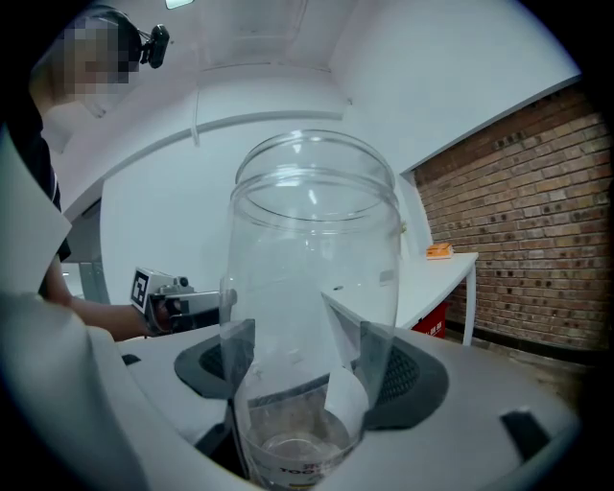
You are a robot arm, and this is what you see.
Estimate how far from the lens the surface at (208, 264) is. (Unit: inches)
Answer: ~27.8 inches
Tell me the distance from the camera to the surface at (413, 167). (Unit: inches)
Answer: ~32.9 inches
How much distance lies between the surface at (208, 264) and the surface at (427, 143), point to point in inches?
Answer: ~59.3 inches
